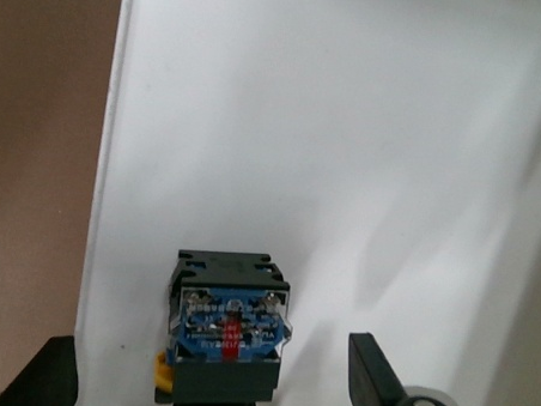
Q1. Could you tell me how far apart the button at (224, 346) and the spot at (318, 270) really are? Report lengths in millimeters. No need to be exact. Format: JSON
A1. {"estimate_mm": 50}

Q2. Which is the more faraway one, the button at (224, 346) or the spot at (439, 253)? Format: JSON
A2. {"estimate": "spot at (439, 253)"}

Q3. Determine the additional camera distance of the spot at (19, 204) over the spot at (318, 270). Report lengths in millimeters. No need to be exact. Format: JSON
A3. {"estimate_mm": 113}

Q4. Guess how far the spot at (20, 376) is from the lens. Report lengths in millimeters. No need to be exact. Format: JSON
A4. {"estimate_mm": 122}

